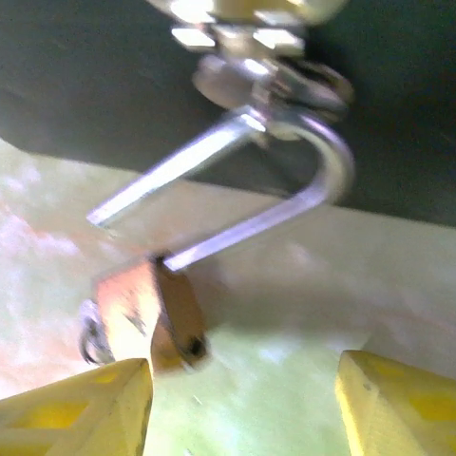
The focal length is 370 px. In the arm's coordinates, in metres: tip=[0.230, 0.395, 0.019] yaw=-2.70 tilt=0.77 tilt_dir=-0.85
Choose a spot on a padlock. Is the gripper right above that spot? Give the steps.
Padlock: pixel (145, 313)
Where the gripper would land: (254, 371)
Error right in the image ≈ -0.023 m
Error up in the image ≈ 0.015 m
Image right, in the arm's axes = (cos(yaw), sin(yaw)) = (cos(-2.70), sin(-2.70)) = (-0.904, -0.427)
Image up, in the arm's axes = (-sin(yaw), cos(yaw)) = (0.427, -0.904)
Move = error right × image right + error up × image up = -0.023 × (-0.904, -0.427) + 0.015 × (0.427, -0.904) = (0.027, -0.004) m
Target = tip + move = (0.230, 0.395) + (0.027, -0.004) = (0.257, 0.391) m
Distance to move = √(0.027² + (-0.004)²) = 0.027 m
Lined up (within 0.02 m)? 0.027 ≥ 0.02, so no
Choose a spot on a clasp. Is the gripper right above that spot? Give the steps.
Clasp: pixel (255, 75)
Where the gripper would land: (254, 371)
Error right in the image ≈ 0.015 m
Error up in the image ≈ 0.049 m
Image right, in the arm's axes = (cos(yaw), sin(yaw)) = (cos(-2.70), sin(-2.70)) = (-0.904, -0.427)
Image up, in the arm's axes = (-sin(yaw), cos(yaw)) = (0.427, -0.904)
Move = error right × image right + error up × image up = 0.015 × (-0.904, -0.427) + 0.049 × (0.427, -0.904) = (0.007, -0.051) m
Target = tip + move = (0.230, 0.395) + (0.007, -0.051) = (0.237, 0.344) m
Distance to move = √(0.007² + (-0.051)²) = 0.051 m
Lined up (within 0.02 m)? 0.051 ≥ 0.02, so no
